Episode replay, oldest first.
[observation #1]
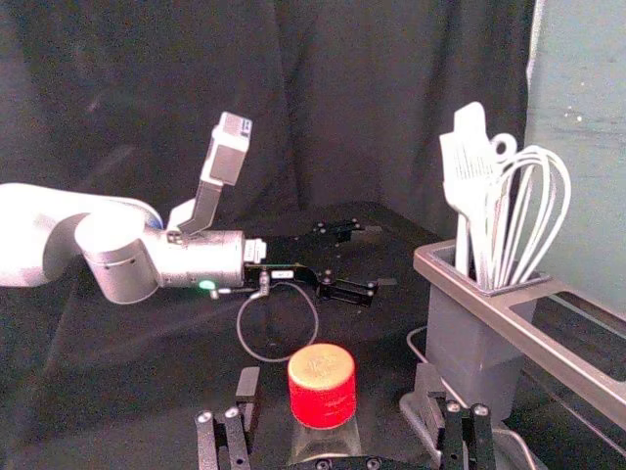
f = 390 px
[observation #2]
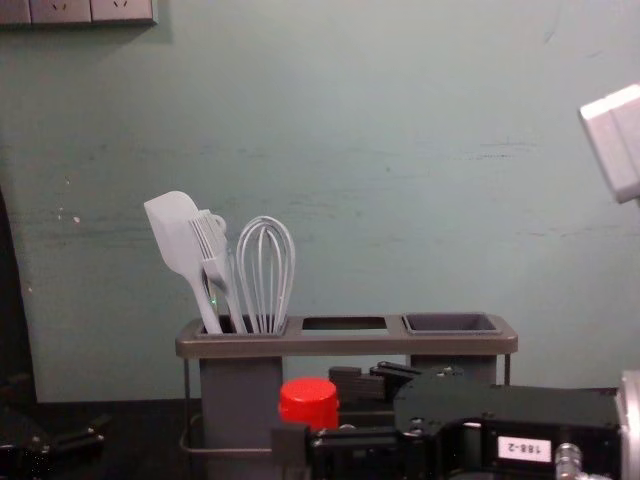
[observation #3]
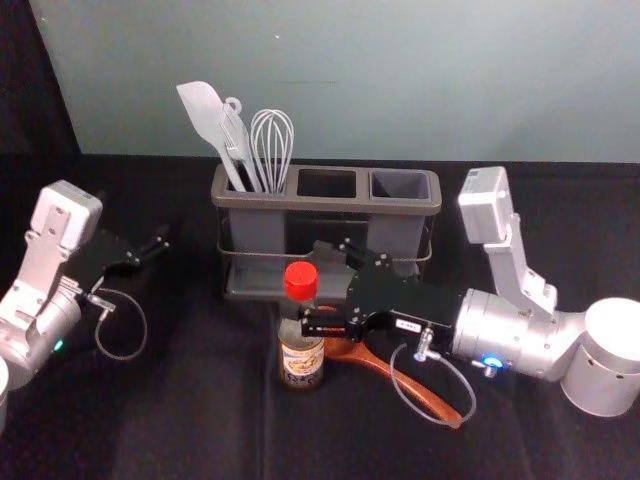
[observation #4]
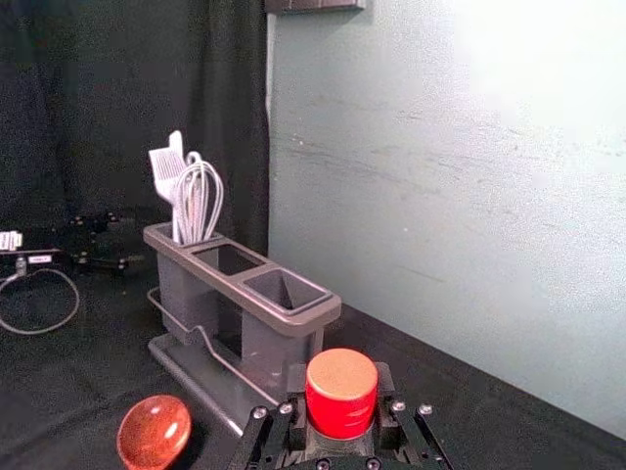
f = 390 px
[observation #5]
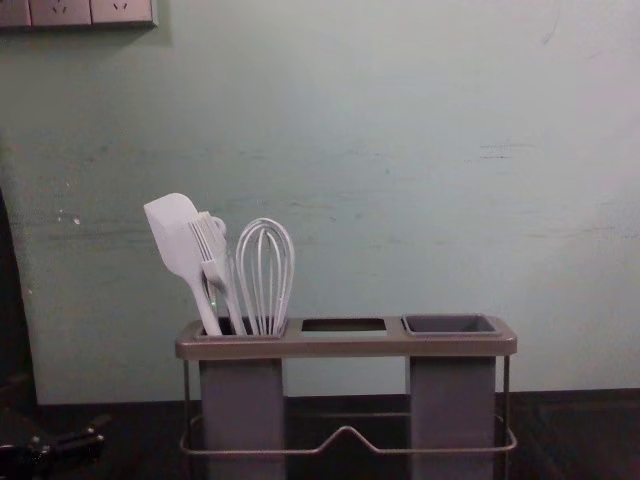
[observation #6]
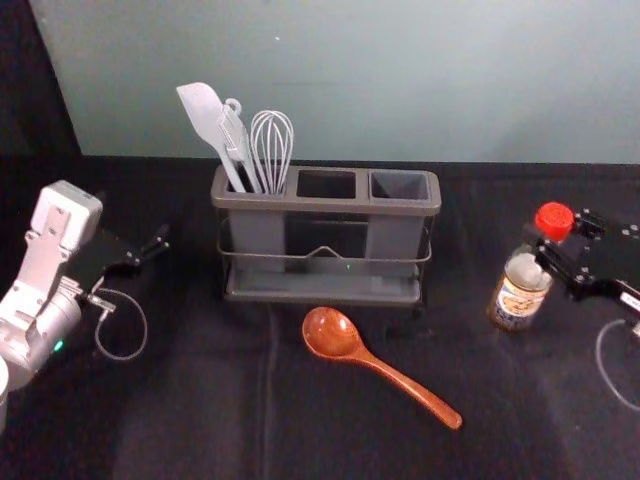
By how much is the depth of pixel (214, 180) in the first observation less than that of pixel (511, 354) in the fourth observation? 0.476 m
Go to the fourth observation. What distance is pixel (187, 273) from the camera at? 0.392 m
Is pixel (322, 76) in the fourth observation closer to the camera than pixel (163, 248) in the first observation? nope
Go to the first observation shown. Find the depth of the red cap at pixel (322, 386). 0.154 m
